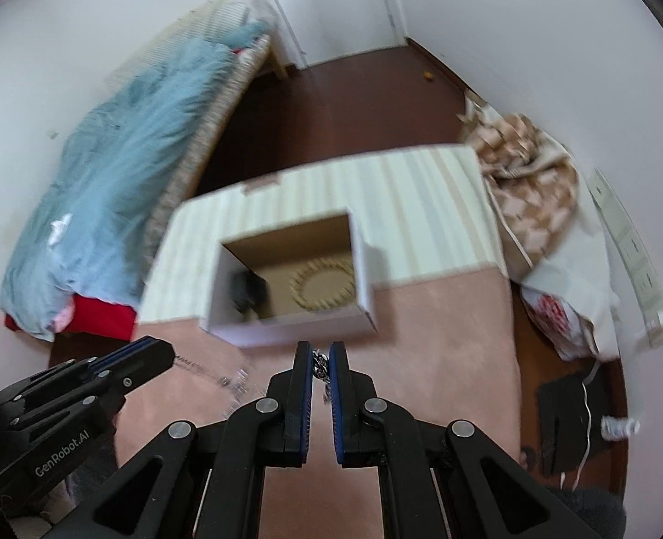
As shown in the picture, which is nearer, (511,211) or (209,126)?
(511,211)

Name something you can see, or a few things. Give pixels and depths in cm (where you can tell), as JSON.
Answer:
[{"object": "checked cloth", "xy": [524, 172], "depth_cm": 58.2}, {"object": "thick silver chain", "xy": [321, 363]}]

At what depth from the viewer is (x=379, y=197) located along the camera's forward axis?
1.291 ft

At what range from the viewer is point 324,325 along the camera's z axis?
0.902 feet

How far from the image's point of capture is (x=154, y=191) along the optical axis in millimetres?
559

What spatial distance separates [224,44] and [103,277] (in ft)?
5.247

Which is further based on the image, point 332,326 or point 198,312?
point 198,312

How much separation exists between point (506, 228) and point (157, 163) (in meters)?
0.865

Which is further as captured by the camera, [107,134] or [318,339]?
[107,134]

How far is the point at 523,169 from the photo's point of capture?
583 millimetres

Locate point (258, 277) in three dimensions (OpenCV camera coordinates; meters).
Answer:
(-0.096, 0.010, 0.363)

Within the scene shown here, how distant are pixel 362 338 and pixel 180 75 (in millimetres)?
1377

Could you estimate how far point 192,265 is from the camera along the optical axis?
17.43 inches

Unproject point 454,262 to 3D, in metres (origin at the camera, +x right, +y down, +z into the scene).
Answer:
(0.146, -0.008, 0.314)

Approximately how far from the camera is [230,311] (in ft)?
1.106

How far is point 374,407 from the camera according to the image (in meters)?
0.074

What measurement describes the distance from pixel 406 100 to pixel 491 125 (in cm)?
81.5

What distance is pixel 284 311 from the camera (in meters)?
0.346
